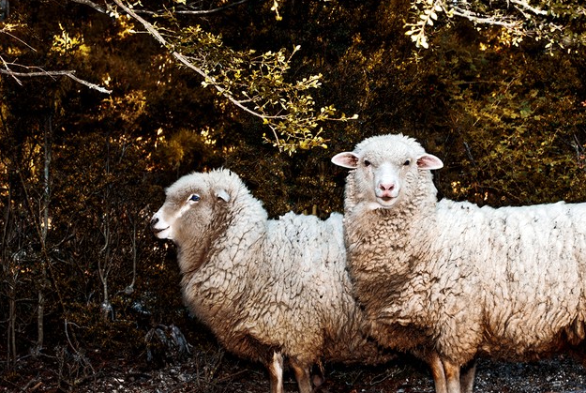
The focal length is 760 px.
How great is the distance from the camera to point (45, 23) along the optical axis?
1052cm

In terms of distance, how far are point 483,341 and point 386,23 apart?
14.3 feet

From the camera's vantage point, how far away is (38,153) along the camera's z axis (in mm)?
7180

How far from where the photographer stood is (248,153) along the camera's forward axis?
299 inches

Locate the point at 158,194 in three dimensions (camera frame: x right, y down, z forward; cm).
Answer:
(-129, -2, 742)

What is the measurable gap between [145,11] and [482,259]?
286 cm

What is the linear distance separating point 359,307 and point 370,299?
40cm

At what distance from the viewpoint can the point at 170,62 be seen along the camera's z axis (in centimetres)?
1057

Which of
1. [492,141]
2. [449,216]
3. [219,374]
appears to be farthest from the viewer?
[492,141]

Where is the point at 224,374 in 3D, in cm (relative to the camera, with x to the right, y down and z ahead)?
(-58, 153, 654)

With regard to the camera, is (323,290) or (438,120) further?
(438,120)

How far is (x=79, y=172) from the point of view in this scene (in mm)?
7045

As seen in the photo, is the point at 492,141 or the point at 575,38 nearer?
the point at 575,38

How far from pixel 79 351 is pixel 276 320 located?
1944 mm

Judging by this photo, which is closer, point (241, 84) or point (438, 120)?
point (241, 84)

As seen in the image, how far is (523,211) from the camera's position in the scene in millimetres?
5377

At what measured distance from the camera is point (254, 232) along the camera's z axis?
19.5 feet

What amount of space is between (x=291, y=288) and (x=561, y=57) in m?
4.50

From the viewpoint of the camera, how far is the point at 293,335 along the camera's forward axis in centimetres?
567

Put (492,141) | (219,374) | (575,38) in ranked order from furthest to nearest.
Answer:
(492,141) → (219,374) → (575,38)

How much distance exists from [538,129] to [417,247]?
4005mm

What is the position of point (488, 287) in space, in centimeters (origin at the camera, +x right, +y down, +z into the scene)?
(135, 63, 516)

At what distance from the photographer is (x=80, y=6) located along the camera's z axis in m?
11.3
